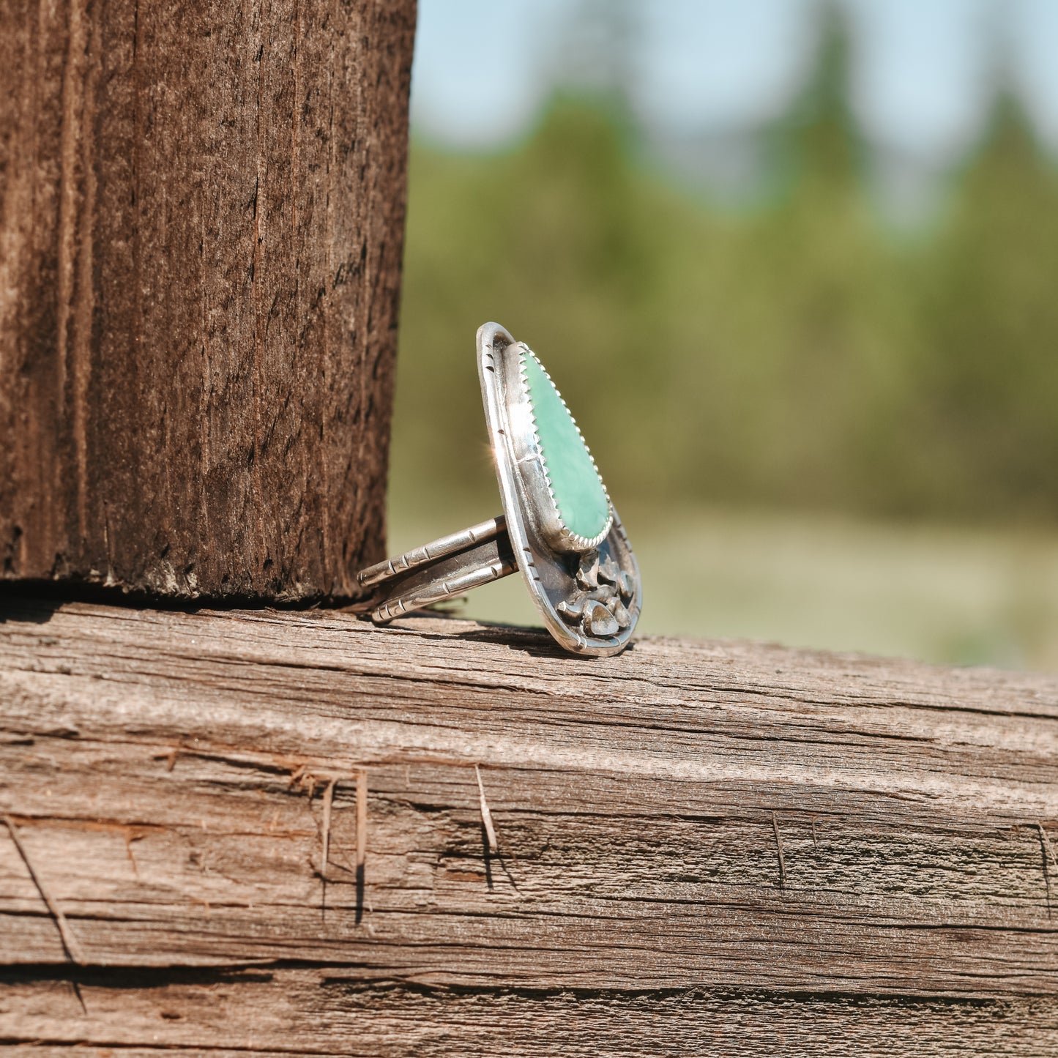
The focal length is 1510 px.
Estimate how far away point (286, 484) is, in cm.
16.5
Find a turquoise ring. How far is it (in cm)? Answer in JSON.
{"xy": [532, 518], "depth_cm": 17.3}
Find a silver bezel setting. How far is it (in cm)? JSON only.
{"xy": [541, 520], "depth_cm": 17.3}
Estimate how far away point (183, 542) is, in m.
0.152
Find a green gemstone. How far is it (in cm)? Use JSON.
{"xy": [566, 456], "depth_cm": 18.1}
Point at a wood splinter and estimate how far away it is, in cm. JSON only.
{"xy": [361, 818], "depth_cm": 14.4}
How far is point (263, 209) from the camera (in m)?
0.158
